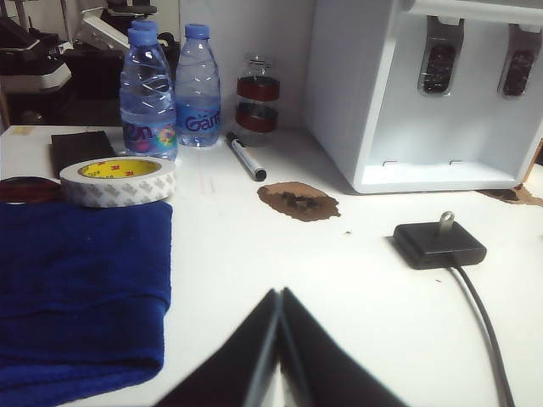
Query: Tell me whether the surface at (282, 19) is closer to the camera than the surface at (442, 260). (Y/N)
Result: N
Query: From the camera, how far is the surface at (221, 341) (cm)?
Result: 28.2
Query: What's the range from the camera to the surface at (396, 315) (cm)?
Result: 31.4
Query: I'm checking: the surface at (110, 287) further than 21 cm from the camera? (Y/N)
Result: Y
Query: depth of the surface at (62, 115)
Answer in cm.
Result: 270.4
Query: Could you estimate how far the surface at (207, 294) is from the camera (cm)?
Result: 31.8
